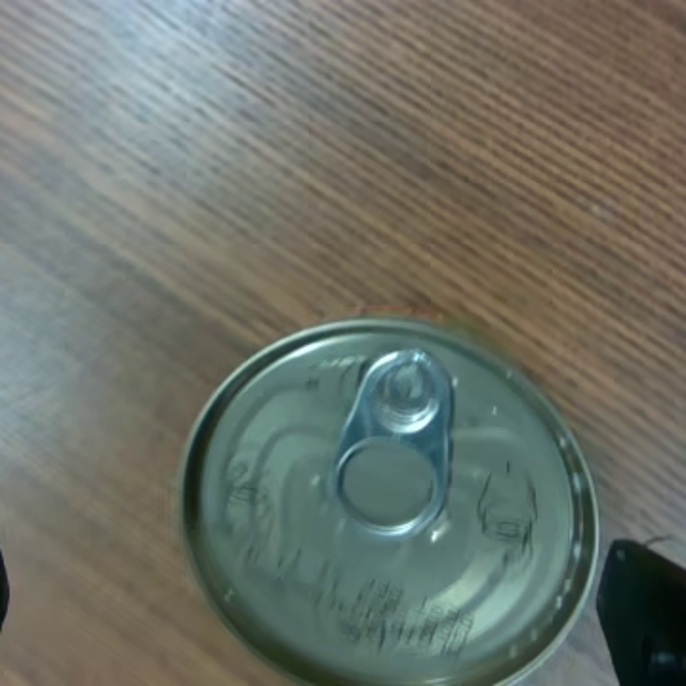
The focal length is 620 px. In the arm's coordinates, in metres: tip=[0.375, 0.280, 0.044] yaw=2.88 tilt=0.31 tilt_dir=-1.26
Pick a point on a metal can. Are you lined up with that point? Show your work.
Metal can: pixel (322, 427)
Spot straight below the gripper: (341, 453)
Offset right in the image ≈ -0.002 m
Offset up in the image ≈ 0.012 m
Image right, in the arm's axes = (cos(yaw), sin(yaw)) = (cos(2.88), sin(2.88)) = (-0.966, 0.259)
Image up, in the arm's axes = (-sin(yaw), cos(yaw)) = (-0.259, -0.966)
Move = offset right × image right + offset up × image up = -0.002 × (-0.966, 0.259) + 0.012 × (-0.259, -0.966) = (-0.001, -0.012) m
New position = tip + move = (0.375, 0.280) + (-0.001, -0.012) = (0.374, 0.268) m
Distance to move = √((-0.001)² + (-0.012)²) = 0.012 m
Lined up (within 0.02 m)? 0.012 < 0.02, so yes
